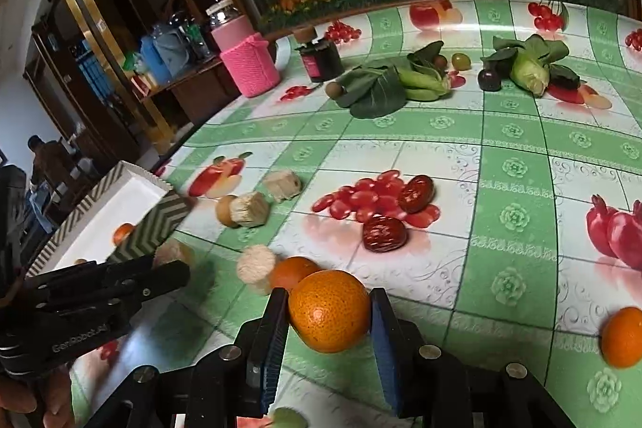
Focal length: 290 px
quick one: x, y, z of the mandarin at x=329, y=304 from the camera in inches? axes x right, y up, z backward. 0.1, -1.2, -4.1
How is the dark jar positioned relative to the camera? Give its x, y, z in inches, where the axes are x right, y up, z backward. -0.1, 9.5, -15.2
